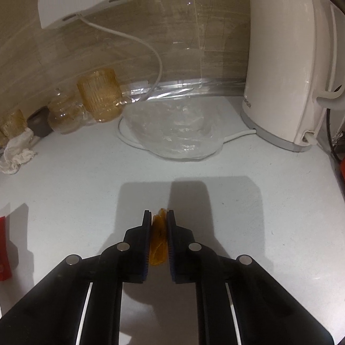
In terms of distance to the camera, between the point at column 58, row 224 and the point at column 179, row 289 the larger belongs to the point at column 58, row 224.
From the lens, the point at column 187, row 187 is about 17.2 cm away.
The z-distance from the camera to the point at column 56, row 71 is 23.1 cm.
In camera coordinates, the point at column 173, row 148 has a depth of 17.9 cm.
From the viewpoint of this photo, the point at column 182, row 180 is 17.8 cm away.
